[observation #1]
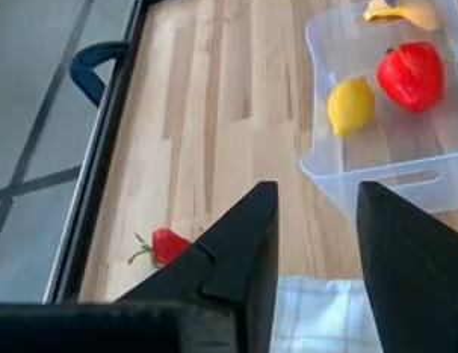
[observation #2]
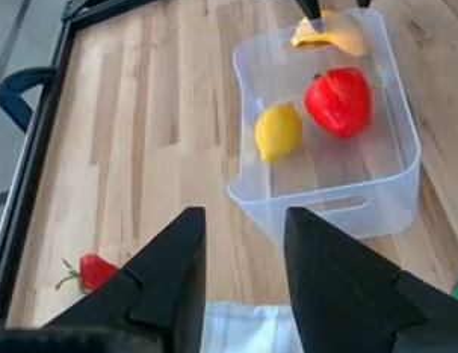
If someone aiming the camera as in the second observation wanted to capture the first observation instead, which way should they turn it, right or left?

left

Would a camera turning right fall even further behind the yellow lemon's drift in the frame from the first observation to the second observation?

yes

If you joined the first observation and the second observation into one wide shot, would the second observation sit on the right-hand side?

yes

